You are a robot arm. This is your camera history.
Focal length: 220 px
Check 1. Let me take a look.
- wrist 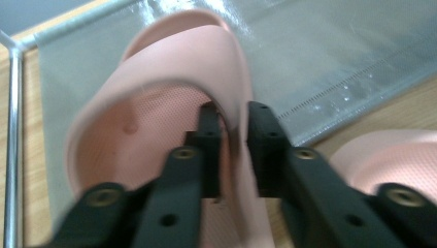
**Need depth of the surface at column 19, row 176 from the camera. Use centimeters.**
17.8 cm

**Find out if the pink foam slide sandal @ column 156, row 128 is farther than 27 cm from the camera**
no

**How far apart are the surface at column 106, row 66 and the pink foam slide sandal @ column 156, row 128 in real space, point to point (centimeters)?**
10.7 cm

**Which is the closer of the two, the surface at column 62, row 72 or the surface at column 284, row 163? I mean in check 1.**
the surface at column 284, row 163

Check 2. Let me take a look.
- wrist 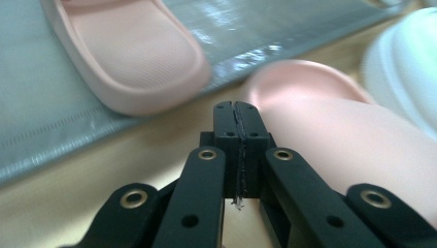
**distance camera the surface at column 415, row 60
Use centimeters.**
16.8 cm

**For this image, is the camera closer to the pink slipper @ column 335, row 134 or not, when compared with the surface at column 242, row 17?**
yes

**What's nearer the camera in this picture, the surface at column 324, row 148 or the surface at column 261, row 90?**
the surface at column 324, row 148

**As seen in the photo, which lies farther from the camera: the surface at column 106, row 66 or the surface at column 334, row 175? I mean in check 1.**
the surface at column 106, row 66

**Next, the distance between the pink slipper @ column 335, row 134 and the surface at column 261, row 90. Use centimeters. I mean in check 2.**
6.2 cm

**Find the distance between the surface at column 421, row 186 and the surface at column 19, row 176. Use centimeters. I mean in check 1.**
26.8 cm

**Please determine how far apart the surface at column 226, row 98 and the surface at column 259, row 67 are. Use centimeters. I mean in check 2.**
4.9 cm

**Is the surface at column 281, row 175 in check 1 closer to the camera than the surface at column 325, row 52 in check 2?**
yes

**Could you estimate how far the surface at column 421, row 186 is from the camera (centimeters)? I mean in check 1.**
10.9 cm

